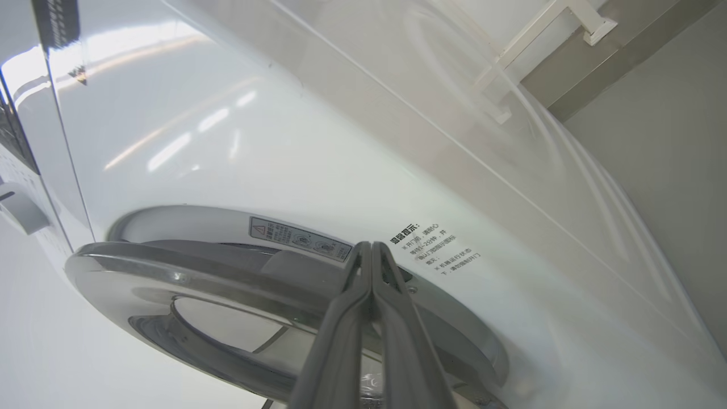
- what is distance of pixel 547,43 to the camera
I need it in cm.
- About 79.0 cm
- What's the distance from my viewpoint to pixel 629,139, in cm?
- About 60.5 cm
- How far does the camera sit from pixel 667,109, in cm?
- About 56.0 cm
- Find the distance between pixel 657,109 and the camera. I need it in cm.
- About 57.9 cm
